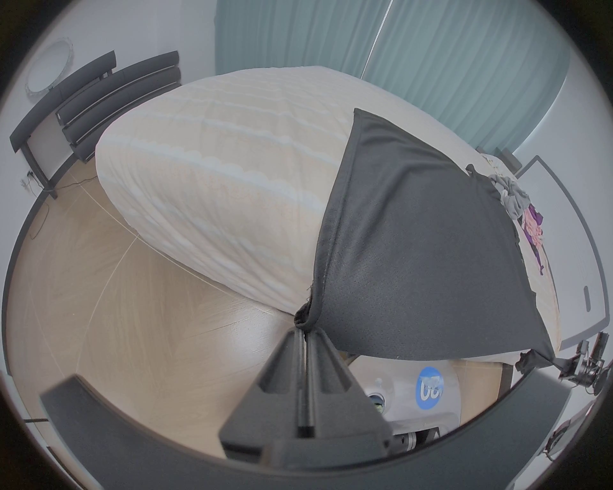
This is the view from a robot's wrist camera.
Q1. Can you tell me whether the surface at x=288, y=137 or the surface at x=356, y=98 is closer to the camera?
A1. the surface at x=288, y=137

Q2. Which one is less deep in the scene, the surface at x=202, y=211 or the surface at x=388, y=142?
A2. the surface at x=202, y=211

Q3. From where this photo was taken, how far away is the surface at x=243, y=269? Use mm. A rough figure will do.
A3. roughly 227 millimeters

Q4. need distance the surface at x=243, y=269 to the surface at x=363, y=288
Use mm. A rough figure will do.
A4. roughly 170 millimeters

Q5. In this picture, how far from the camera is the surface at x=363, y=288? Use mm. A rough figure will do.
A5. roughly 125 millimeters

